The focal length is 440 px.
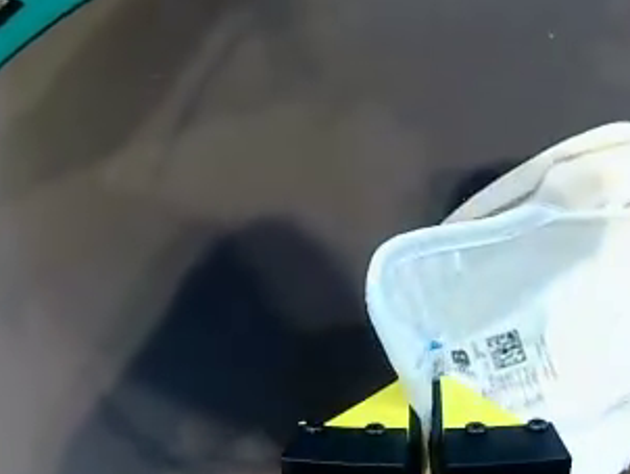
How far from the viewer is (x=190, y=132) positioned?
0.819ft

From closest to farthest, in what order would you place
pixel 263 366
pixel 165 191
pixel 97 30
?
pixel 263 366 → pixel 165 191 → pixel 97 30

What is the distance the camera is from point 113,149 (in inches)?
10.75

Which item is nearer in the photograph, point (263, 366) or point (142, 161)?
point (263, 366)

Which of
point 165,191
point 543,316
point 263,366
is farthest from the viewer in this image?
point 165,191

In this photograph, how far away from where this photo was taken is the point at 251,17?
238 millimetres

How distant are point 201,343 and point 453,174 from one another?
16.8 cm

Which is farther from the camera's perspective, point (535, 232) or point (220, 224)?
point (220, 224)

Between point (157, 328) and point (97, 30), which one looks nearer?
point (157, 328)

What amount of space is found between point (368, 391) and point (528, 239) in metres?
0.128

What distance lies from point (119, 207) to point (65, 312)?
3.94 inches

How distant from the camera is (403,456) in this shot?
7.8cm

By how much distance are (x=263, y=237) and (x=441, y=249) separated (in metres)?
0.127

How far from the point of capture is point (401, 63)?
0.678ft

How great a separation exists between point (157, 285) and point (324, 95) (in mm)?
148

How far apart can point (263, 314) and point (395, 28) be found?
0.164 meters

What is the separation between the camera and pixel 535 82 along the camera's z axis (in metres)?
0.184

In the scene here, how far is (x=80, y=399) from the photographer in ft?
0.961

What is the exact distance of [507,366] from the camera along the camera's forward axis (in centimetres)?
12.0

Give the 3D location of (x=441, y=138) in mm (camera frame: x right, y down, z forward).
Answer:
(59, -47, 200)

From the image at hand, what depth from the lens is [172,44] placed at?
25.8 centimetres

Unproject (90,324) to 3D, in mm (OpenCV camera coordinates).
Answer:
(-163, 62, 283)

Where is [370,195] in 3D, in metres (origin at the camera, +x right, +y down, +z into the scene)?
(0.027, -0.020, 0.212)
